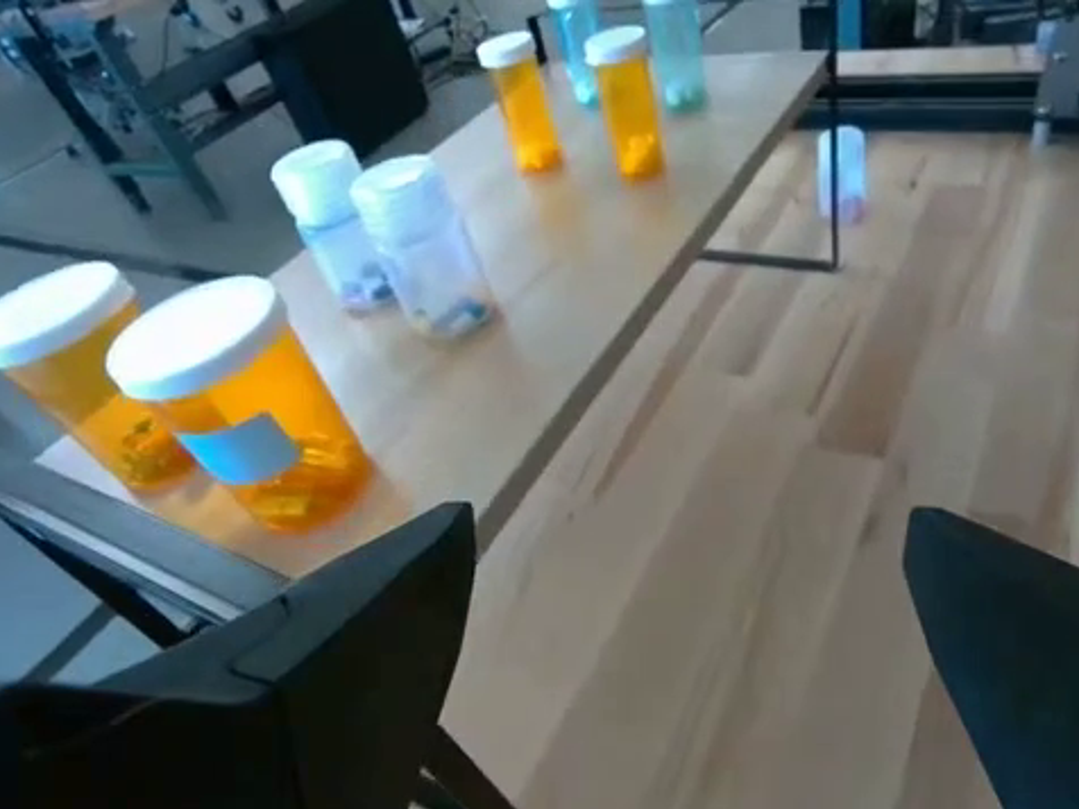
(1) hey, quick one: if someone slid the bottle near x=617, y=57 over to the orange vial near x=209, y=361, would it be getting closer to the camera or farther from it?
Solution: Closer.
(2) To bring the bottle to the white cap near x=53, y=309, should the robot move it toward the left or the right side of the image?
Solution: Left.
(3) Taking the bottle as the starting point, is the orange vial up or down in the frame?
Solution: Down.
